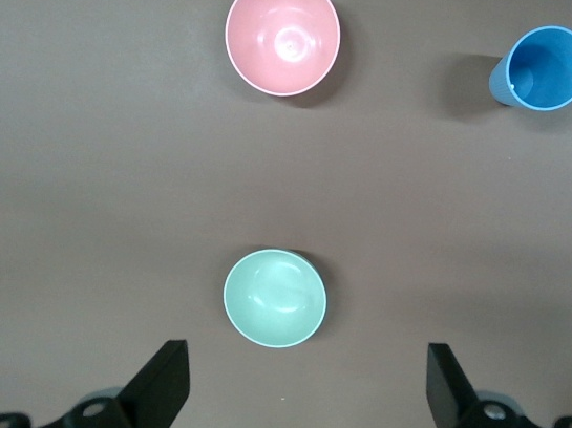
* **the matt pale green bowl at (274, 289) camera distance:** 0.57m
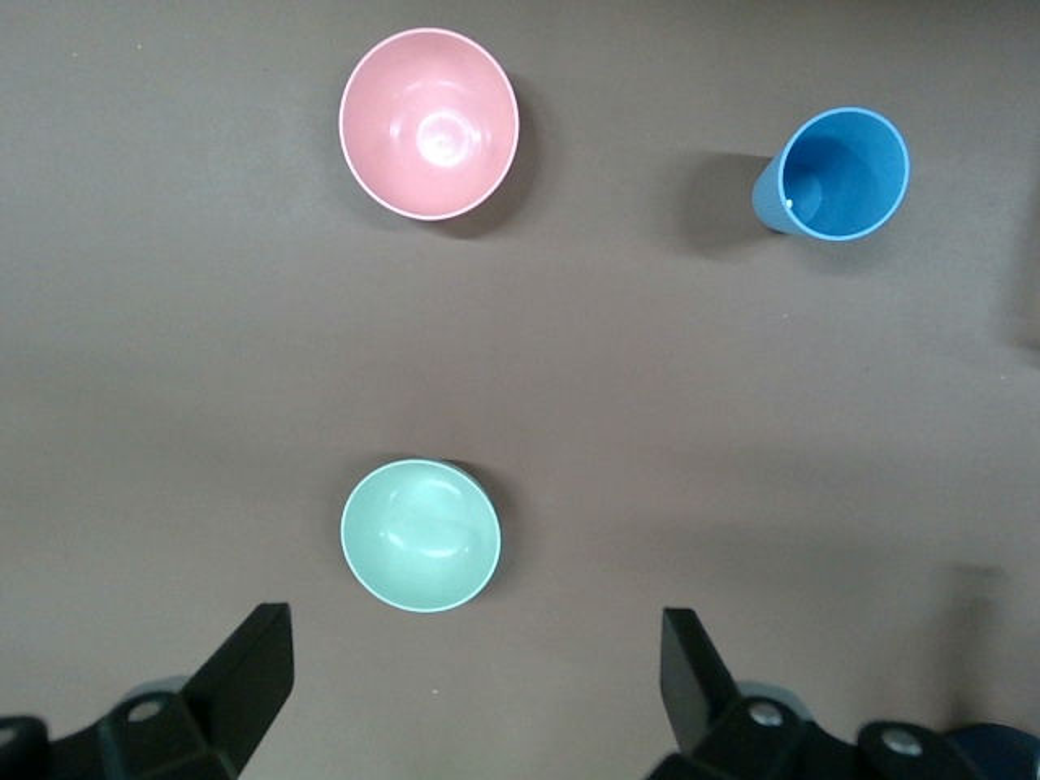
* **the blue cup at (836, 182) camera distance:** 0.48m
